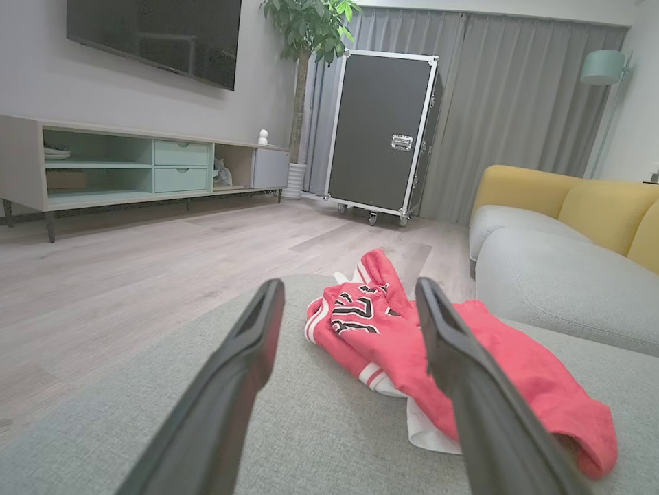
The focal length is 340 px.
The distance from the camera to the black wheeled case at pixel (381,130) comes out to 2.62 m.
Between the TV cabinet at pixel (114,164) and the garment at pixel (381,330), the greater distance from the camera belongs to the TV cabinet.
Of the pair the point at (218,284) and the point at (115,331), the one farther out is the point at (218,284).
